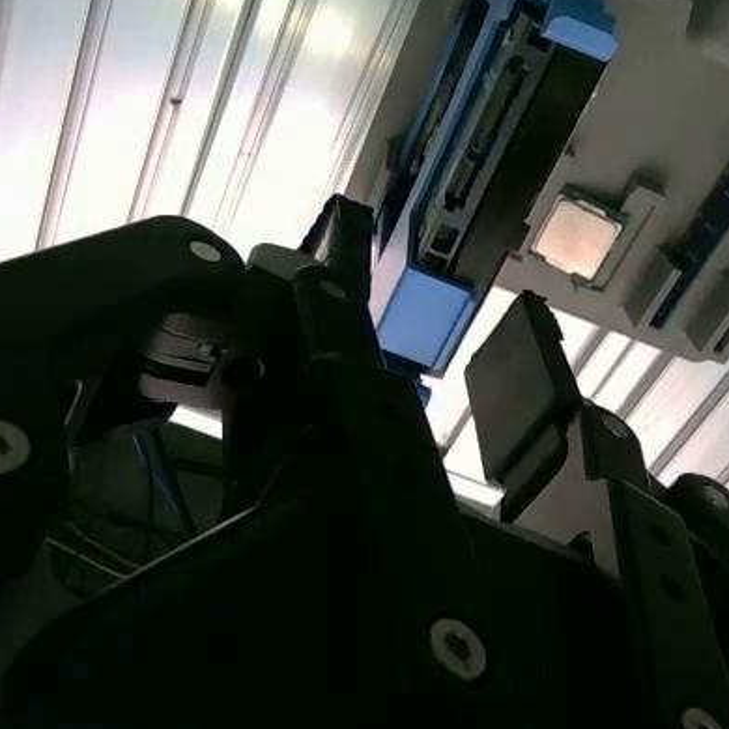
> Suppose we store range-from-camera for the square silver processor chip at pixel column 582, row 238 and the disk at pixel column 471, row 169. Which gets the minimum of the two ranges, the square silver processor chip at pixel column 582, row 238 or the disk at pixel column 471, row 169?
the disk
> Suppose a robot drags the square silver processor chip at pixel column 582, row 238 a little to the left. Relative to the image, is that away from the centre or toward the centre?
toward the centre
> Which direction, left or right, would a camera pan that heads toward the square silver processor chip at pixel column 582, row 238?
right
